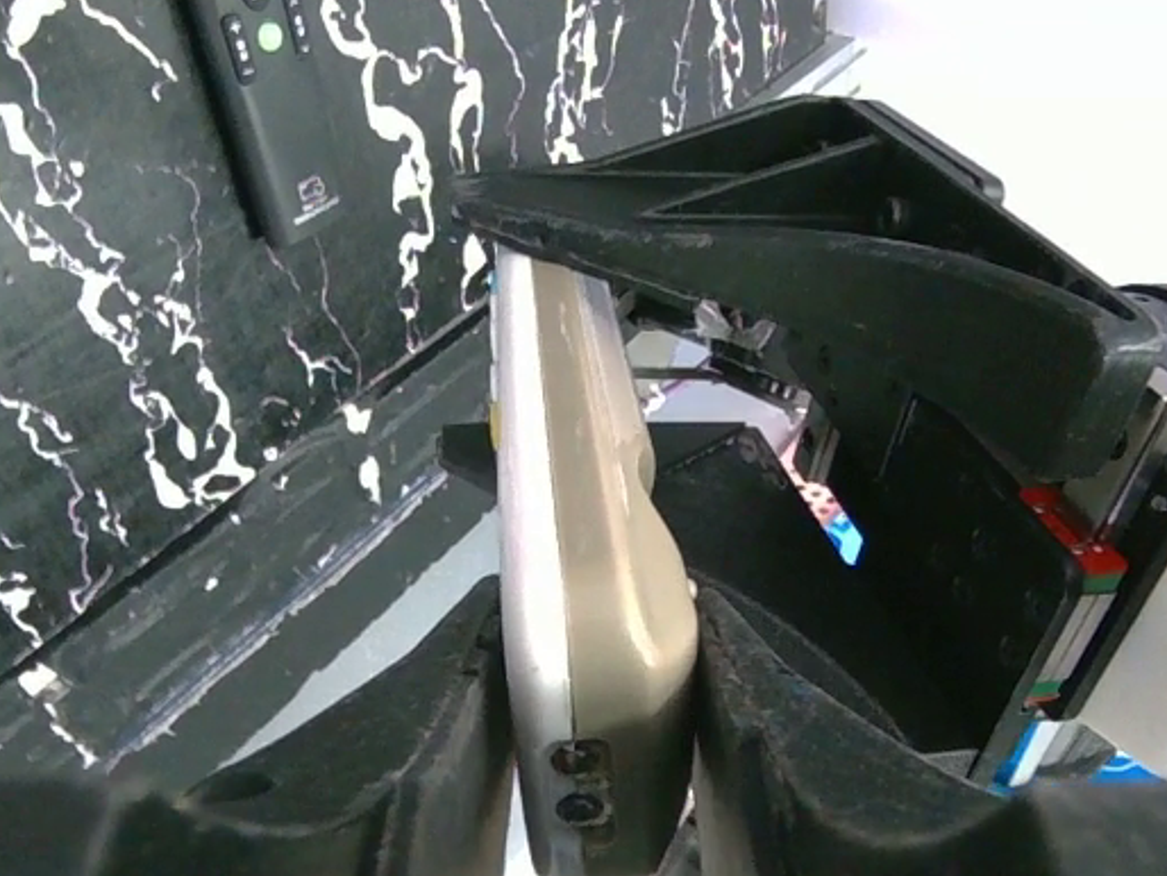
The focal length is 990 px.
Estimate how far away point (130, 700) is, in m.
0.40
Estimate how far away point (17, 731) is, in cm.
36.2
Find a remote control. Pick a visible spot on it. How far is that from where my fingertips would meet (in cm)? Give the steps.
Where the fingertips would meet: pixel (600, 587), depth ~ 14.9 cm
Remote control: pixel (282, 175), depth ~ 34.5 cm
Forward = object depth - fingertip depth = 34.5 - 14.9 = 19.6 cm
Right of the fingertips ~ -11.5 cm
Down from the fingertips ~ -12.2 cm
Straight-line distance = sqrt(forward**2 + right**2 + down**2) = sqrt(19.6**2 + (-11.5)**2 + (-12.2)**2) = 25.8 cm
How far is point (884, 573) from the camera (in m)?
0.19
